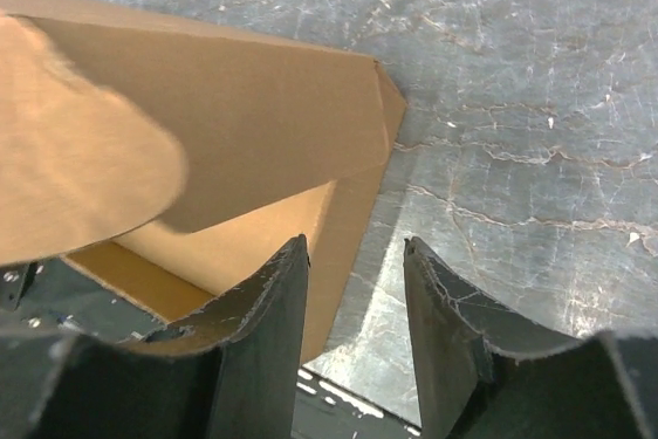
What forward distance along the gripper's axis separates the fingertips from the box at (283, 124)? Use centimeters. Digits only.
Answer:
5.0
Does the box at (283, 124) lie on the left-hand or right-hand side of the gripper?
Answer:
left
